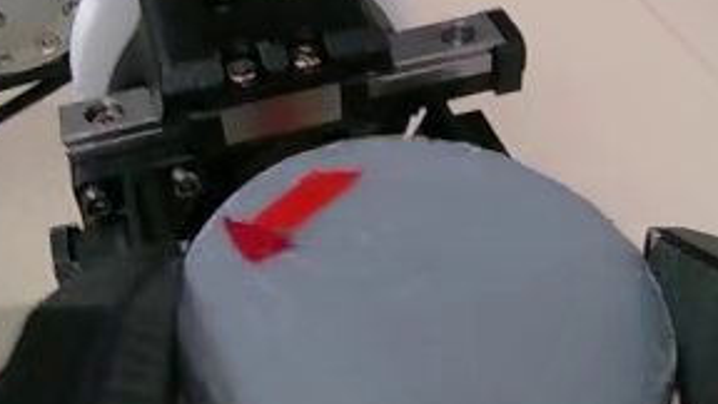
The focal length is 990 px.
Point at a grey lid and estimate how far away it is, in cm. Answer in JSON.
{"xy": [430, 387], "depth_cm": 8.8}
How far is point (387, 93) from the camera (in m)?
0.158
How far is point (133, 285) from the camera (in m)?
0.091
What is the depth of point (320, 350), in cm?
9.1
